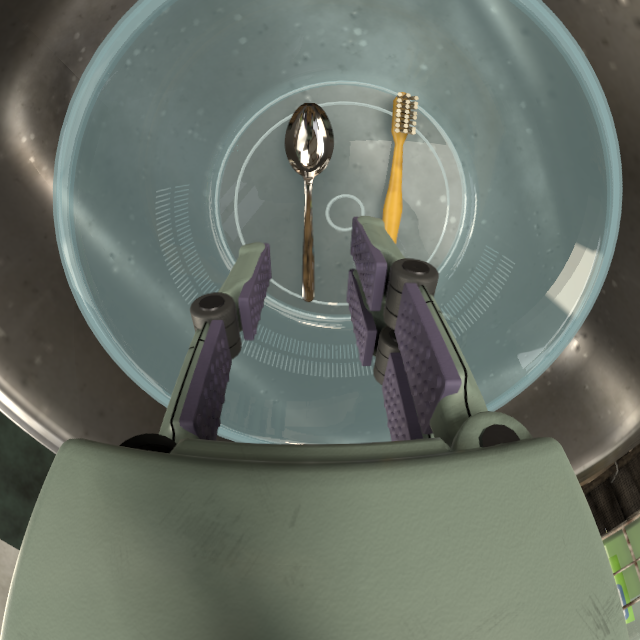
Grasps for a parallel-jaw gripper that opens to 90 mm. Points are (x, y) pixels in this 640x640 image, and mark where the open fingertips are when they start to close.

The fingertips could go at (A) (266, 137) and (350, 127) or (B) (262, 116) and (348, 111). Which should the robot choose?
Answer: A

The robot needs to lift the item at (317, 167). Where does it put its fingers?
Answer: [[286, 211], [328, 209]]

